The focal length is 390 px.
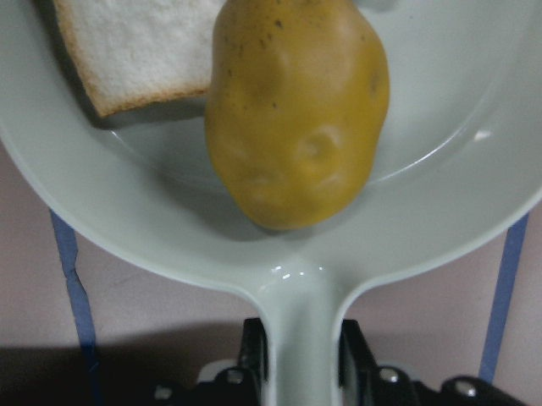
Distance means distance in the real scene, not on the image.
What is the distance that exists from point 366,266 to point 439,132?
7.4 cm

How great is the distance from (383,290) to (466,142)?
96 mm

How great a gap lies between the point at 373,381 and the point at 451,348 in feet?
0.50

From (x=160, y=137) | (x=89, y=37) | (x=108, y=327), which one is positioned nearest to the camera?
(x=89, y=37)

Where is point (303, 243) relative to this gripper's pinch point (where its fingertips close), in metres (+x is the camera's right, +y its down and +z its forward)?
(0.001, -0.041, 0.001)

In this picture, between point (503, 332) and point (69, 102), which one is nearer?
point (69, 102)

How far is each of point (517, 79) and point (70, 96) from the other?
7.08 inches

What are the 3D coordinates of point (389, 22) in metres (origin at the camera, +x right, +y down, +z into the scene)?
(0.049, -0.076, 0.166)

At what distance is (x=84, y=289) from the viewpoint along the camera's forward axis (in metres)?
0.22

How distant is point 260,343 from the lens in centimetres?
13.8

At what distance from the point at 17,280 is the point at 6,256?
1.5cm

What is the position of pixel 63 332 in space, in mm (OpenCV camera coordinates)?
(-121, 75, 228)

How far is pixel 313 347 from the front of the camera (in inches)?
5.47

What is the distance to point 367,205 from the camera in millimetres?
172

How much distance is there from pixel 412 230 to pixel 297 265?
46 mm

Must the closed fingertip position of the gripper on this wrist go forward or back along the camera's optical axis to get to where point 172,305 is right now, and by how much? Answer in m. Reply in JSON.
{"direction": "forward", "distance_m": 0.063}

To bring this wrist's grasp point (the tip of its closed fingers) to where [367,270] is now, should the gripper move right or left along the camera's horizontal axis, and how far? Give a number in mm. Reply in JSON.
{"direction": "right", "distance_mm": 23}

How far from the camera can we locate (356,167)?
0.13m

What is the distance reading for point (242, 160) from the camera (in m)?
0.13

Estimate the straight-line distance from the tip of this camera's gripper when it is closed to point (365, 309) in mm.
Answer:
79

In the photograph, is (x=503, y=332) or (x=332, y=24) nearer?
(x=332, y=24)

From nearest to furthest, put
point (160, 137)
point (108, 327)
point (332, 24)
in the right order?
point (332, 24) → point (160, 137) → point (108, 327)

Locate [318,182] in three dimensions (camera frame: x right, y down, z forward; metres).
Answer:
(0.015, -0.007, 0.127)

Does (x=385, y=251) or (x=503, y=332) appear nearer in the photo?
(x=385, y=251)

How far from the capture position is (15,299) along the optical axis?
0.22 metres

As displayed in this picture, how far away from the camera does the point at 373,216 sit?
16.5 cm

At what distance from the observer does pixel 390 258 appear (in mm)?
144
